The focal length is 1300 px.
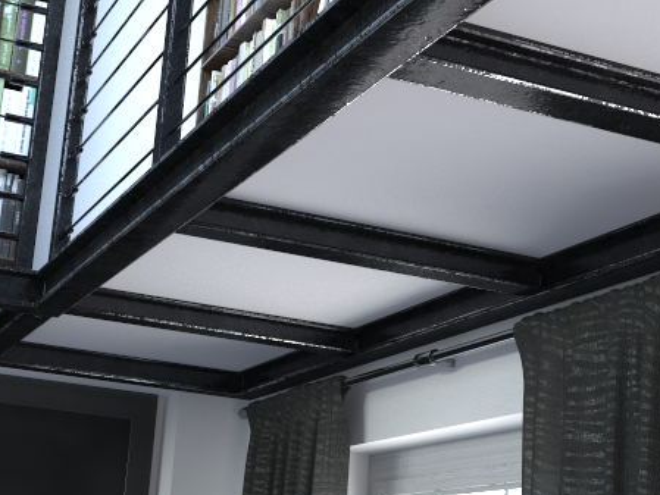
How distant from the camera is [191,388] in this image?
4221 millimetres

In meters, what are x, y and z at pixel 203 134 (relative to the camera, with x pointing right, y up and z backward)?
(-0.21, 0.19, -2.17)

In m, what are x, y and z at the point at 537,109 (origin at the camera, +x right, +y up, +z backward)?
(0.28, 0.19, -1.80)

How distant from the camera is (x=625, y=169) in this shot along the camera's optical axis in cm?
221

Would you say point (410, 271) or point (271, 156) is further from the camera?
point (410, 271)

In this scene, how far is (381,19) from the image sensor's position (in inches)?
60.7

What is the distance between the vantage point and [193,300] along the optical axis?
334cm

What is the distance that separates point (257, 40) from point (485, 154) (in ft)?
6.82

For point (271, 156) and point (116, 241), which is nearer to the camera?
point (271, 156)

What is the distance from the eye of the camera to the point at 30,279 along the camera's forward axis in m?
3.22

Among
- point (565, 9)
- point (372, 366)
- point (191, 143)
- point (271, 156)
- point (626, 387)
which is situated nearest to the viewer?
point (565, 9)

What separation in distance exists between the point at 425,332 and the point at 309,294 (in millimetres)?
298

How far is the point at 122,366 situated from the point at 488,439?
56.1 inches

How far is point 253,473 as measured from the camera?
393 cm

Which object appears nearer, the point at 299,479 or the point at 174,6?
the point at 174,6

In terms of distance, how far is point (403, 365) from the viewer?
324cm

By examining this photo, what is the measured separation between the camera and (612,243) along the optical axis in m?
2.59

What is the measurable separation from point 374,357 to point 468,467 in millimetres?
417

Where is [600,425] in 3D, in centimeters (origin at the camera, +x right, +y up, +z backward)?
(51, -33, -246)

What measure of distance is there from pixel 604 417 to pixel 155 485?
224cm

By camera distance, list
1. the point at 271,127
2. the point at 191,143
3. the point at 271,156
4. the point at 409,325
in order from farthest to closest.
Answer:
the point at 409,325, the point at 191,143, the point at 271,156, the point at 271,127

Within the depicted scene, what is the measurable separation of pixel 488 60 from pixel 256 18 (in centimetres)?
250

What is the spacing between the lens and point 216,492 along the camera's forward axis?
426cm
